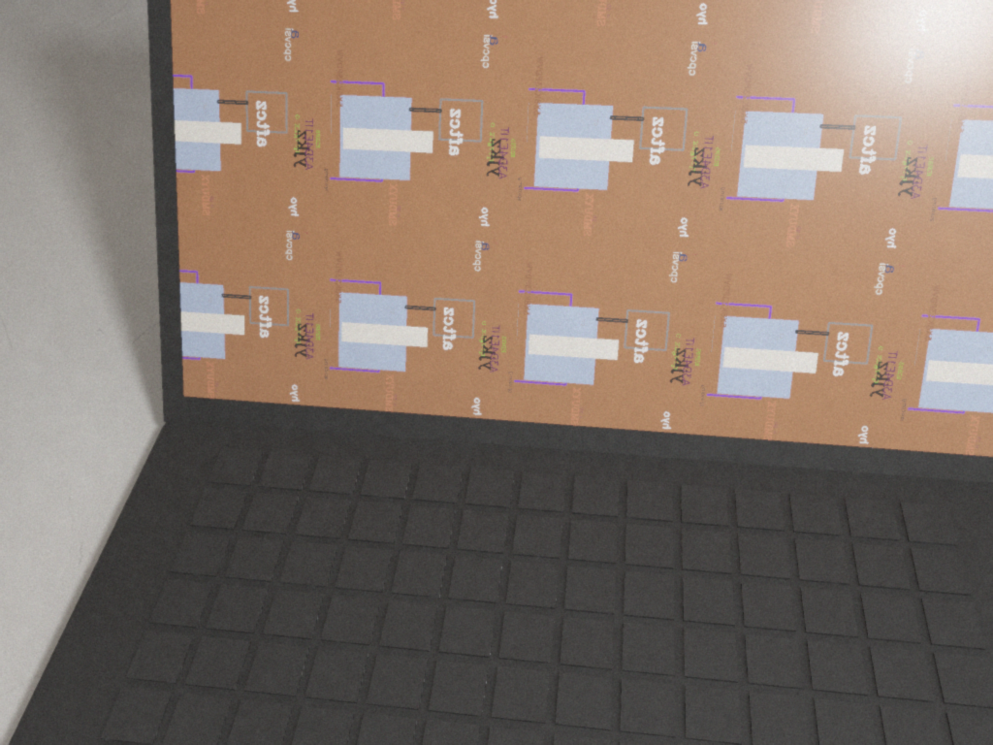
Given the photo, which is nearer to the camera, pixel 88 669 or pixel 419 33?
pixel 88 669

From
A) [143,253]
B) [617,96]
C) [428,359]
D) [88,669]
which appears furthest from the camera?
[143,253]

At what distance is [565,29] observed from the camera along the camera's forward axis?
0.314m

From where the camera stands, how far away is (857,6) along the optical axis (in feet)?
0.991

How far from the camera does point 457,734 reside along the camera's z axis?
10.73 inches

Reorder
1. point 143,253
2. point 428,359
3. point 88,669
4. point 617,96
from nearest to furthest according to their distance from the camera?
1. point 88,669
2. point 617,96
3. point 428,359
4. point 143,253

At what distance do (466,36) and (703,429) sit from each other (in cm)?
16.2

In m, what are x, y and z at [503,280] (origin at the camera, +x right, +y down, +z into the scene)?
(0.003, -0.033, 0.335)

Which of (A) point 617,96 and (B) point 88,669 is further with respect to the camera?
(A) point 617,96

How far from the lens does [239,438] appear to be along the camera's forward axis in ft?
1.165

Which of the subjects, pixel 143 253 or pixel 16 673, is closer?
pixel 16 673

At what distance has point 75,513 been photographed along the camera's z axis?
347 mm

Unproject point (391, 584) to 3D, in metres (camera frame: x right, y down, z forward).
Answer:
(-0.035, 0.070, 0.309)

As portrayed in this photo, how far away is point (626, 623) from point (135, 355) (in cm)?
24.3

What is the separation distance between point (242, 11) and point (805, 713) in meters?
0.294

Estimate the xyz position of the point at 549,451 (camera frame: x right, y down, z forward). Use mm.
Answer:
(20, 29, 347)

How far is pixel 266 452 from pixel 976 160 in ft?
0.882

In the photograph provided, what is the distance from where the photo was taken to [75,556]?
13.16 inches

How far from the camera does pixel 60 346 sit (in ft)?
1.347

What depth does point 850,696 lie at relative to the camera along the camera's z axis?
279 millimetres

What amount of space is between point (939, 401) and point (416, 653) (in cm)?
20.0

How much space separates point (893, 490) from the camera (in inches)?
13.02

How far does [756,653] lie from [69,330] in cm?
32.0
